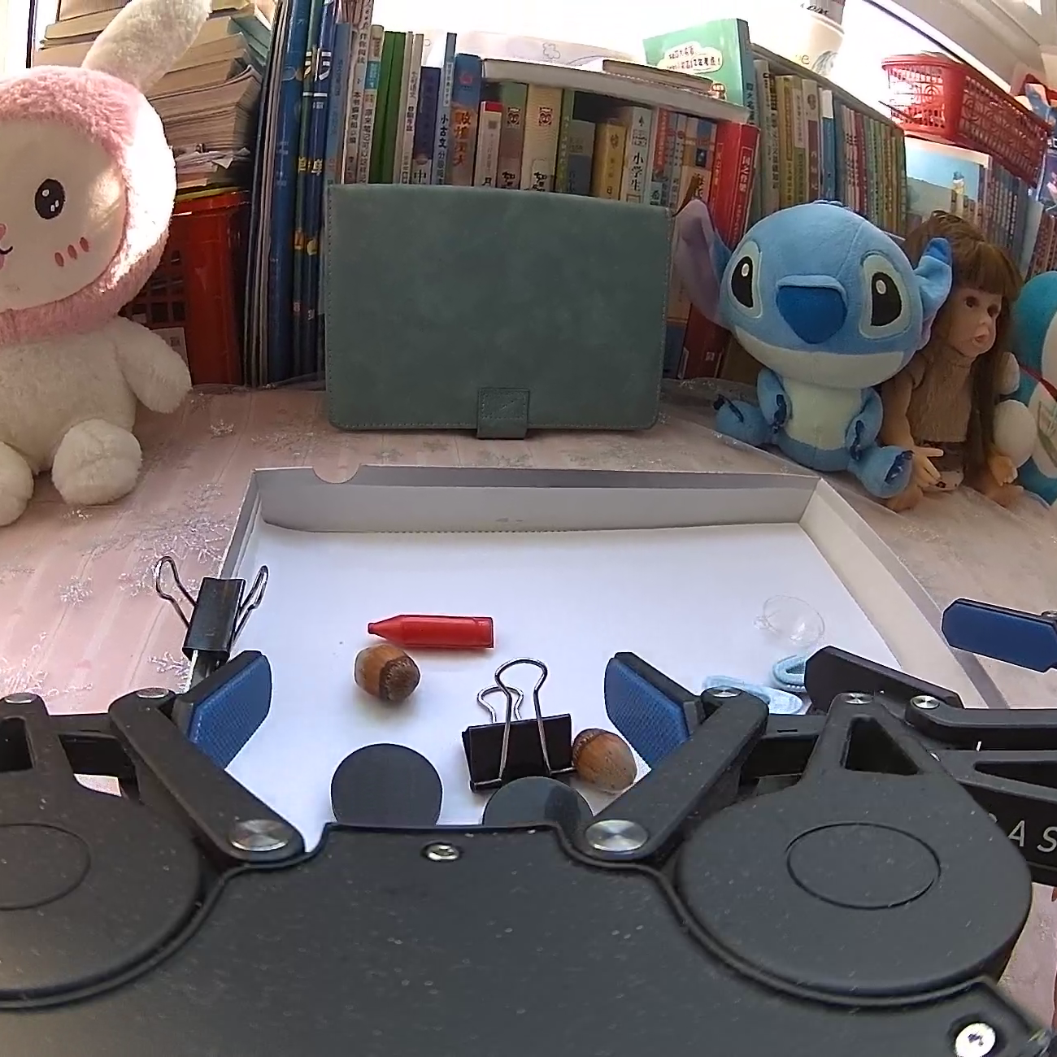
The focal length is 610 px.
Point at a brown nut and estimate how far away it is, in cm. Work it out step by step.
Location: (384, 669)
Edge pixels: (357, 657), (416, 686)
Span in the image = √((416 − 357)² + (686 − 657)²) = 66 px
True span ≈ 2.2 cm
Depth = focal length × true span / span in the image = 610 × 2.2 / 66 = 20.3 cm
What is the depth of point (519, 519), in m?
0.281
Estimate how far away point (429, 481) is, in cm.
26.8
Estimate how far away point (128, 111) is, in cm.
21.3
